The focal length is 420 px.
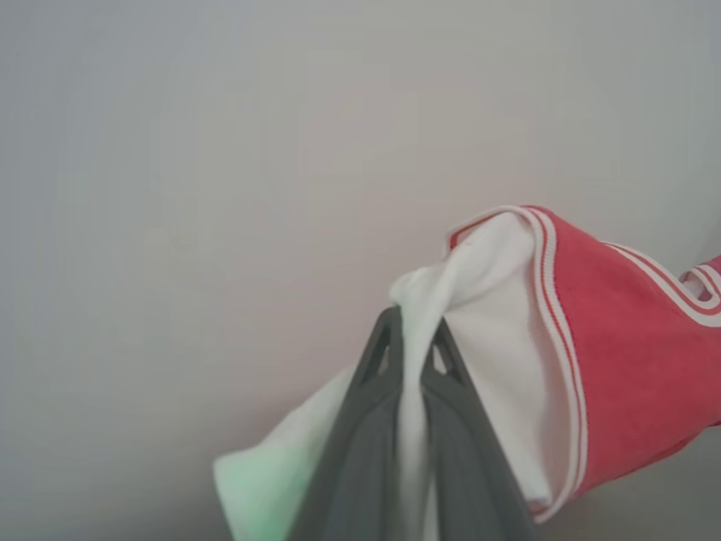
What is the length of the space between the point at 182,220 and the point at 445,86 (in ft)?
0.65

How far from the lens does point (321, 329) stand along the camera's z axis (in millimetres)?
355

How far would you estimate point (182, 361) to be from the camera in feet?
1.09

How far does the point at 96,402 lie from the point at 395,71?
0.31 metres

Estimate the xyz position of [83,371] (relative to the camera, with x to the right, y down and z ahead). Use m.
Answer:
(-0.188, 0.069, 0.313)

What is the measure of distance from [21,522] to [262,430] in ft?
0.62

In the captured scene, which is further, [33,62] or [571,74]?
[571,74]

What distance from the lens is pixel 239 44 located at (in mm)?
246

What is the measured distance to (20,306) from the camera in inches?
11.05

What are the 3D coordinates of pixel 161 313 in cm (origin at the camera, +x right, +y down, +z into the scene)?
(-13.5, 2.9, 30.9)

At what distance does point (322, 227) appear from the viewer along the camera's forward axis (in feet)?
1.03

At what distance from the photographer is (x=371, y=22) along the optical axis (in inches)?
10.24

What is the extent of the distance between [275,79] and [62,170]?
0.13 metres

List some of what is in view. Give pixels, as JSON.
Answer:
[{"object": "garment", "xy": [640, 365]}]

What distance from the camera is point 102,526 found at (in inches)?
15.00

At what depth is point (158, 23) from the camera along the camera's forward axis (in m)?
0.23

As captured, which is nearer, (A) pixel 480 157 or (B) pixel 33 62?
(B) pixel 33 62

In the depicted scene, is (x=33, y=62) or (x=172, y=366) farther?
(x=172, y=366)
